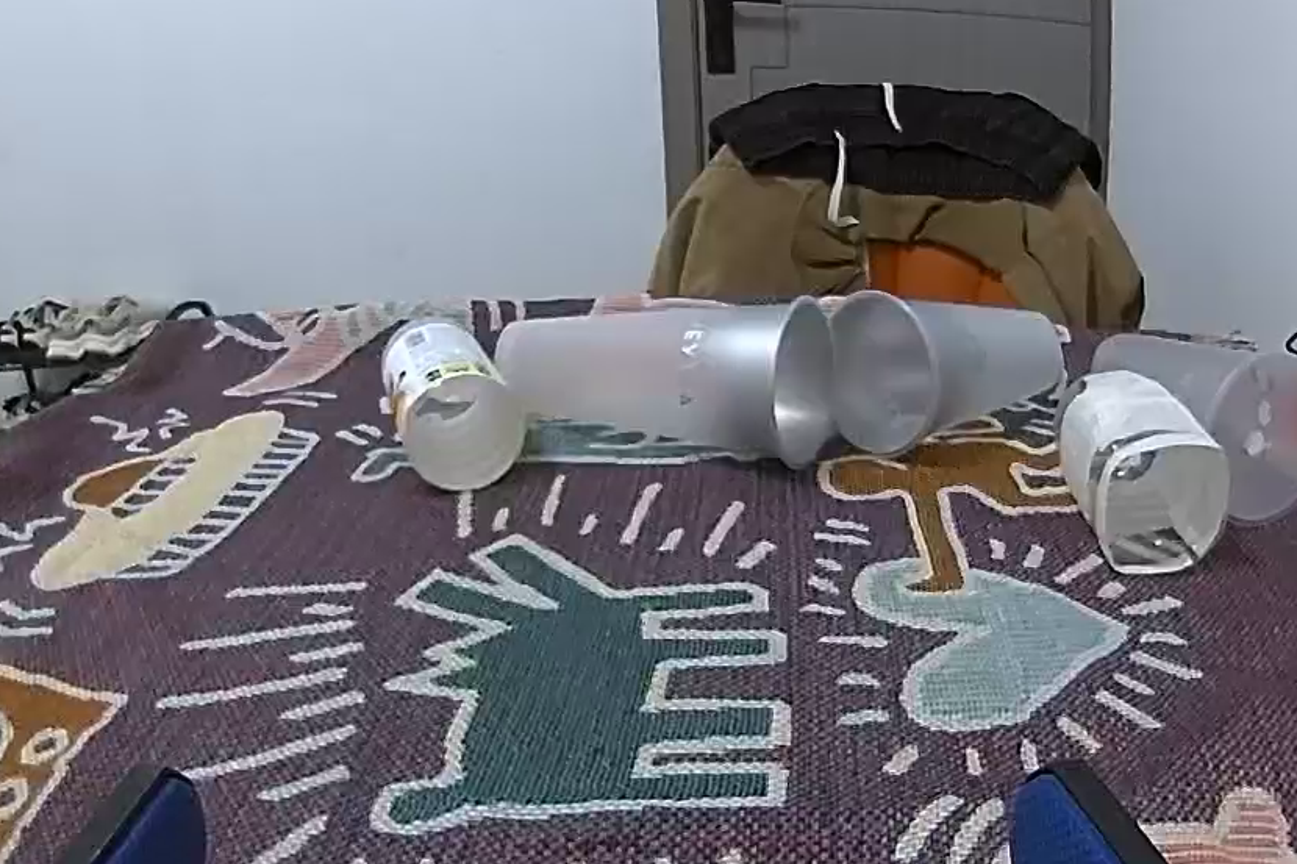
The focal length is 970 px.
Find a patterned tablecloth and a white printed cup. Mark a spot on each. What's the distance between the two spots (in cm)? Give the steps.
Patterned tablecloth: pixel (591, 671), depth ≈ 34.6 cm
White printed cup: pixel (453, 405), depth ≈ 46.5 cm
Offset across the image ≈ 12.7 cm
Depth offset = 46.5 - 34.6 = 11.9 cm
Distance = √(offset across the image² + depth offset²) = √(12.7² + 11.9²) = 17.4 cm
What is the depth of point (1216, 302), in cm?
125.9
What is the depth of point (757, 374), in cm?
44.9
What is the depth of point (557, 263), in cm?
190.4
